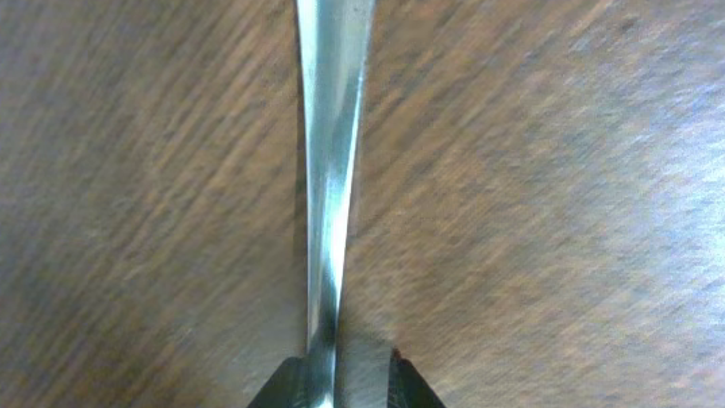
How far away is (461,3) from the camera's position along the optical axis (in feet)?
0.261

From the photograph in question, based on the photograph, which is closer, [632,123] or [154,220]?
[632,123]

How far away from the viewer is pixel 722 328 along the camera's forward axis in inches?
3.27

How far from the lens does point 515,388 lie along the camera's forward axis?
92mm

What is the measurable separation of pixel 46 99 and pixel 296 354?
0.083 m

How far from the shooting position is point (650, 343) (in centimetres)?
8.6

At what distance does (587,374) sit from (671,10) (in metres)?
0.068

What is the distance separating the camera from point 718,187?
3.09 inches

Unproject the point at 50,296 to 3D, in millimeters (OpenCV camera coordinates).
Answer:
(-82, 24, 110)

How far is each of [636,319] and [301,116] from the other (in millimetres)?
76

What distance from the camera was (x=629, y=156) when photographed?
80 millimetres

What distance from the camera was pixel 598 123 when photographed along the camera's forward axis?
0.080 m

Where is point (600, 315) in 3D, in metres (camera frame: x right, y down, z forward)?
(0.046, 0.022, 0.086)

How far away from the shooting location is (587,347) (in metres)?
0.088

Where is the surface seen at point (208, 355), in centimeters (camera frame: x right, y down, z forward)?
(-3.8, 3.7, 10.5)

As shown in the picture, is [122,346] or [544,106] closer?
[544,106]

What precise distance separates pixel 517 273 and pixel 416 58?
46 mm

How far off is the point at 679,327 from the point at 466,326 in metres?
0.039

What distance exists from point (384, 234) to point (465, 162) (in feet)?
0.070

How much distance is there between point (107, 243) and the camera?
103mm

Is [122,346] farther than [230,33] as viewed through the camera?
Yes
